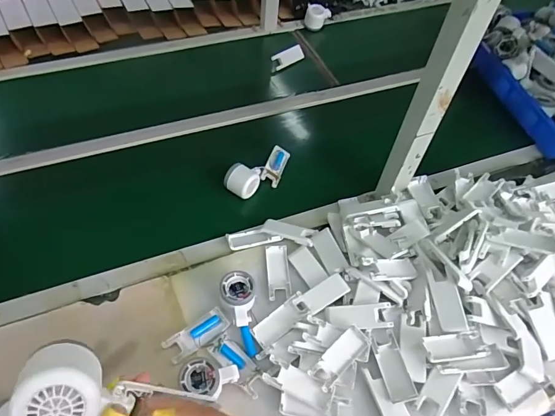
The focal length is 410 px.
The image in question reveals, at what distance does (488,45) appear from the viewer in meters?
1.014

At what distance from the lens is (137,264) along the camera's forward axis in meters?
0.704

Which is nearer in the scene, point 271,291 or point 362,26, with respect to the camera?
point 271,291

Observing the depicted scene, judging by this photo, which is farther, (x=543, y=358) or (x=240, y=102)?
(x=240, y=102)

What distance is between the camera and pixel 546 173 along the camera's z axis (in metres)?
0.909

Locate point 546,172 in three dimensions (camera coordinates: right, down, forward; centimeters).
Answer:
(56.9, -7.5, 91.0)

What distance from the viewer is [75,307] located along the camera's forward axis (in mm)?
650

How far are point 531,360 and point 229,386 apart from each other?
0.454 meters

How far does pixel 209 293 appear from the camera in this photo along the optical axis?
68.3cm

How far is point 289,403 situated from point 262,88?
0.932 m

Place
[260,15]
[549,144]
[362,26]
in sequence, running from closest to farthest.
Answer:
1. [549,144]
2. [260,15]
3. [362,26]

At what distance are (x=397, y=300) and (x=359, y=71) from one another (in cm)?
86.0

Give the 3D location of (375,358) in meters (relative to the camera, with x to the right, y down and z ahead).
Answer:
(0.148, 0.231, 0.636)

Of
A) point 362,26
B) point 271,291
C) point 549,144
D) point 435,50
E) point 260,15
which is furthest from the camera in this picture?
point 362,26

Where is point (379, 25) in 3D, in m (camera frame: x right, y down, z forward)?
(0.299, -0.540, 1.234)

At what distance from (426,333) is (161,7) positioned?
1013 mm

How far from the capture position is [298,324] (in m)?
0.648

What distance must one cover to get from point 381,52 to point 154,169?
779 mm

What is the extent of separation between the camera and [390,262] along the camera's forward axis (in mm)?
681

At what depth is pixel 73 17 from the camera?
102.1cm

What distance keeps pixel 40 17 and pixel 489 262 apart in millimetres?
1158

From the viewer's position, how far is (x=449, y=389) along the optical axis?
61.2 cm

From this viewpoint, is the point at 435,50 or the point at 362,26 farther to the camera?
the point at 362,26
